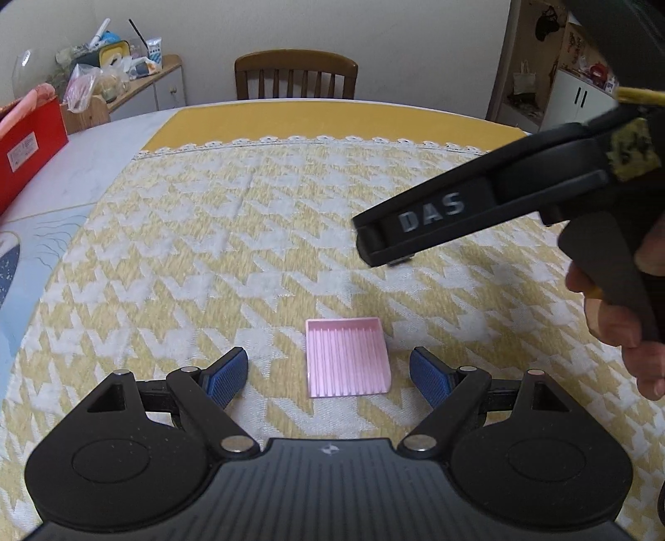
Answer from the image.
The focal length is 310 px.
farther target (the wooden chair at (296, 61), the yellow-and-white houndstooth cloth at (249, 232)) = the wooden chair
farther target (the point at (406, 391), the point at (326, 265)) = the point at (326, 265)
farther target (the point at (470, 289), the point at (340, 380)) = the point at (470, 289)
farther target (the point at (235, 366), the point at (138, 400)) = the point at (235, 366)
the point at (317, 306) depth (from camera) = 19 centimeters
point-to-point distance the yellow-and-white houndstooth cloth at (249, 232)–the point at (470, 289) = 17 centimeters
